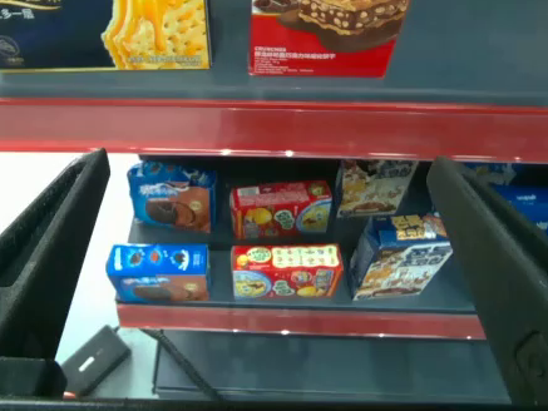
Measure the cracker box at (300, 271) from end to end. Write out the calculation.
Real span ≈ 14.5 cm
Edges: (233, 271), (341, 271)
Apparent span = 341 − 233 = 108 px
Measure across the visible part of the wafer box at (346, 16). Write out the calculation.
Real span ≈ 9.3 cm
Edges: (252, 15), (402, 18)
Apparent span = √((402 − 252)² + (18 − 15)²) = 150 px
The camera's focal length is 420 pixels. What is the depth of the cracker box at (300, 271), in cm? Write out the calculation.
Depth = focal length × real span ÷ apparent span = 420 × 14.5 ÷ 108 = 56.4 cm
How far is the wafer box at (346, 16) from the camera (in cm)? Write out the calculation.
Depth = focal length × real span ÷ apparent span = 420 × 9.3 ÷ 150 = 26.0 cm
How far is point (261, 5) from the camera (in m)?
0.248
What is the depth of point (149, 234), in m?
0.667
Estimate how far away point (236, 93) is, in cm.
28.4
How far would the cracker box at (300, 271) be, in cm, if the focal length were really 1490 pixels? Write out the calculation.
Depth = focal length × real span ÷ apparent span = 1490 × 14.5 ÷ 108 = 200.0 cm
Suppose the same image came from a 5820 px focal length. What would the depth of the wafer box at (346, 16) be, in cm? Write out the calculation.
Depth = focal length × real span ÷ apparent span = 5820 × 9.3 ÷ 150 = 360.8 cm
